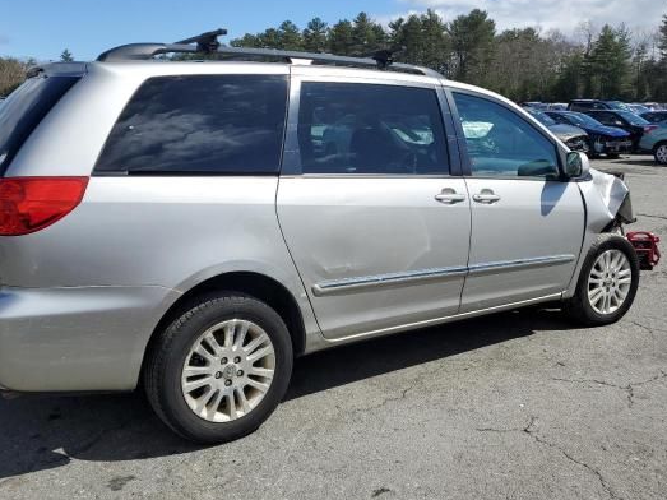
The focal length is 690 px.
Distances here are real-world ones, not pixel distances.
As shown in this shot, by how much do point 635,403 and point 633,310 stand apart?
6.48 ft

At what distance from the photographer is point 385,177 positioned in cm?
382

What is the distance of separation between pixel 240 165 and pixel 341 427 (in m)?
1.44

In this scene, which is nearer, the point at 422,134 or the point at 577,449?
the point at 577,449

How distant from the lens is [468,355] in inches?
182

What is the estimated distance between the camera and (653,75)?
7661 cm

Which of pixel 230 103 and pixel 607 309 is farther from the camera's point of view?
pixel 607 309

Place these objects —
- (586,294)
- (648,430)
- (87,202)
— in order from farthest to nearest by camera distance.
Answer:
1. (586,294)
2. (648,430)
3. (87,202)

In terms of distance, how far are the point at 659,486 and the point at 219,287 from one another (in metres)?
2.16

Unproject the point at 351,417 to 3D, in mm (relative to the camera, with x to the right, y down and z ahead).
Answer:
(94, 894, 3682)

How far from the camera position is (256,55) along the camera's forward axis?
12.2ft

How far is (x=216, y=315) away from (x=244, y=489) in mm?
780

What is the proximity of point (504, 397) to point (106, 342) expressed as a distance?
225cm

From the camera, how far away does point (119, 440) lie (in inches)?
134

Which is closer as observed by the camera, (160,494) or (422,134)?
(160,494)

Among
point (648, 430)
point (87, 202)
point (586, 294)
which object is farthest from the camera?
point (586, 294)

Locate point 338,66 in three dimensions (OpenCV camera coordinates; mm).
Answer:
(28, -1023, 3845)

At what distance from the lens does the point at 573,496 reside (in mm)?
2985

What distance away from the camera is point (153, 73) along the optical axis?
3.19 meters

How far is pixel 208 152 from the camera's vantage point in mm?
3255

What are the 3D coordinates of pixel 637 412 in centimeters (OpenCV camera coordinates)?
(165, 89, 383)

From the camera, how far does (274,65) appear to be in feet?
11.7

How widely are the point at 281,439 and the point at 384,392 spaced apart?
2.65 ft
